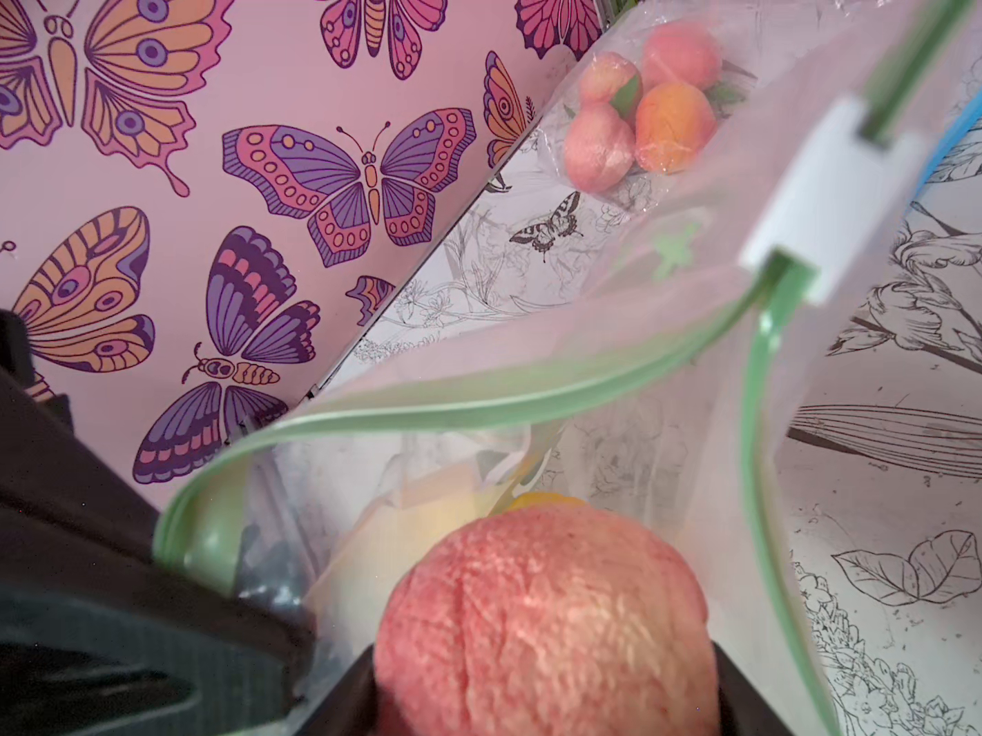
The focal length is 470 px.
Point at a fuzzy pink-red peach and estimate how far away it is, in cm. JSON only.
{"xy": [546, 661], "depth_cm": 7.0}
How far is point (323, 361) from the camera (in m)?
0.647
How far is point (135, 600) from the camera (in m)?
0.069
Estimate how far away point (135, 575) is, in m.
0.071
